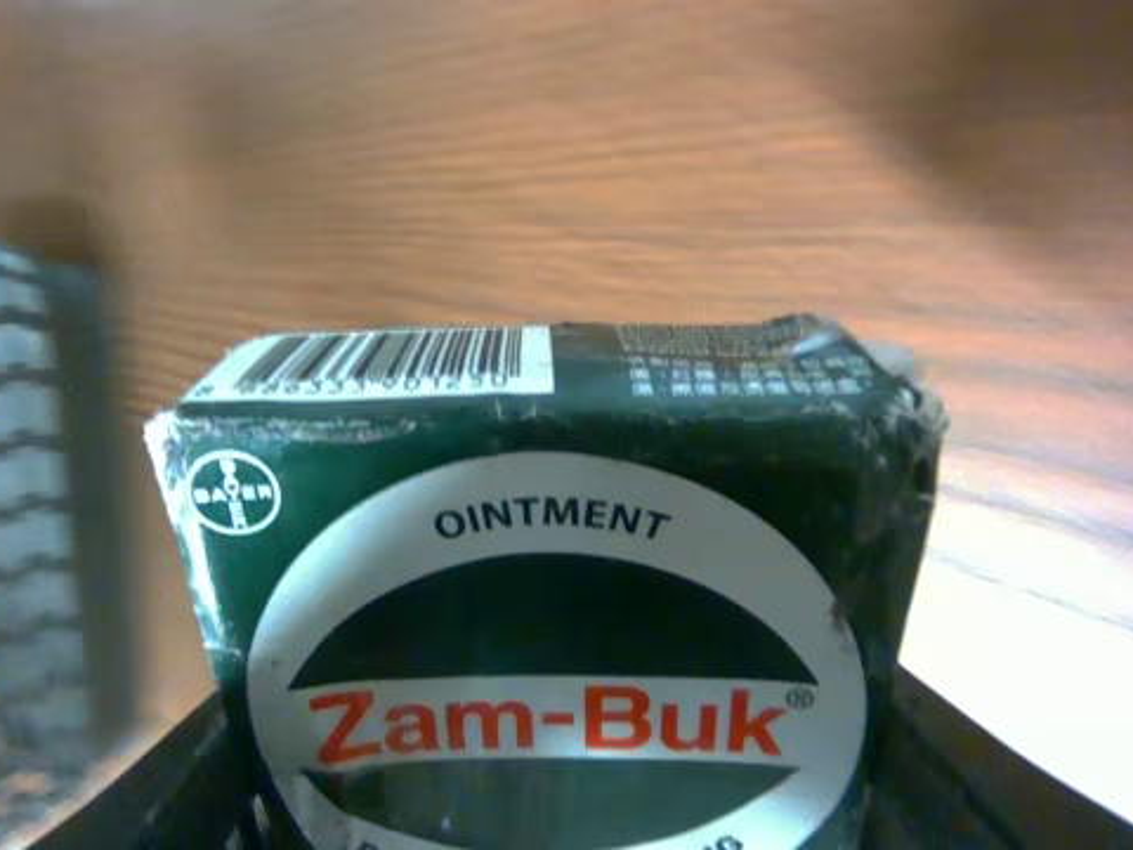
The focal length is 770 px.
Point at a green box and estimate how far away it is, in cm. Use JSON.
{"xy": [553, 534], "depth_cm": 6.2}
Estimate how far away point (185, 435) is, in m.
0.061
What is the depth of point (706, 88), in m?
0.203
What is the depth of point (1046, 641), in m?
0.170
